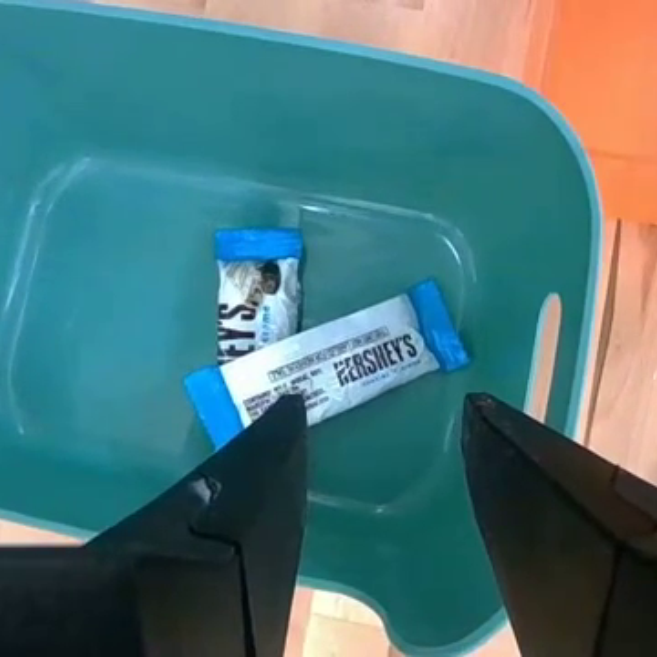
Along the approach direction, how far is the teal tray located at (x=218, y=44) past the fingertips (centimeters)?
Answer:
Roughly 7.7 cm.
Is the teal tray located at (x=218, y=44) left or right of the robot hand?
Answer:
Should be left.
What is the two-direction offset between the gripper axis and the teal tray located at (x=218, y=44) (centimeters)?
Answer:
It's 4.4 cm left and 7.0 cm up.
